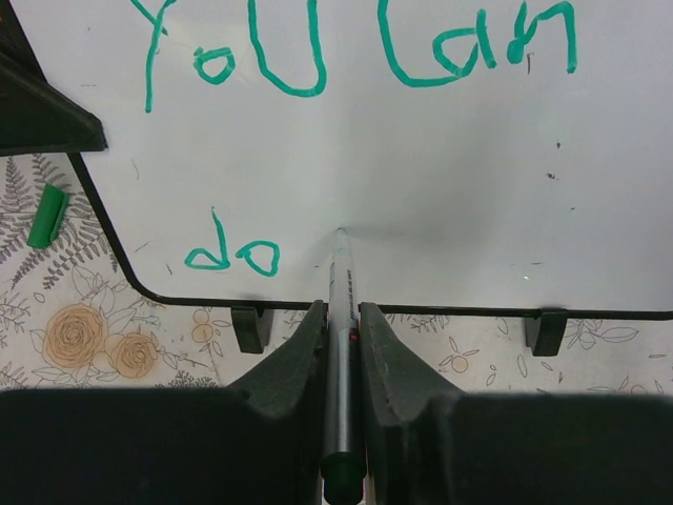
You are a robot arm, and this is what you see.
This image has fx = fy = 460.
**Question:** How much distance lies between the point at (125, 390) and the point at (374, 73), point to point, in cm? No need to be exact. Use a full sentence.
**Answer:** Measured in 3D, the distance from the point at (125, 390) to the point at (374, 73) is 16 centimetres.

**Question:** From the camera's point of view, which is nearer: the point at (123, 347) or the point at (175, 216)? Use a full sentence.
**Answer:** Checking the point at (123, 347) against the point at (175, 216), the one with less depth is the point at (175, 216).

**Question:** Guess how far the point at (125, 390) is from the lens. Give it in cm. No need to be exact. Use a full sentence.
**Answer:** From where the picture was taken, the point at (125, 390) is about 3 centimetres away.

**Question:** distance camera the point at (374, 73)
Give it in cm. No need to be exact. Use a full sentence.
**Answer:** From where the picture was taken, the point at (374, 73) is about 17 centimetres away.

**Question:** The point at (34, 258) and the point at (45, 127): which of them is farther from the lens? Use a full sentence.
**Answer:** From the camera's viewpoint, the farther of the point at (34, 258) and the point at (45, 127) is the point at (34, 258).

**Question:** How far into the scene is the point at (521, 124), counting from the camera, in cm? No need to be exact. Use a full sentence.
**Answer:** The distance from the camera to the point at (521, 124) is 18 centimetres.

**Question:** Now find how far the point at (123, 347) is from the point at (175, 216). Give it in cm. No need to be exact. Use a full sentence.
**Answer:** Measured point to point, the point at (175, 216) and the point at (123, 347) are 10 centimetres apart.

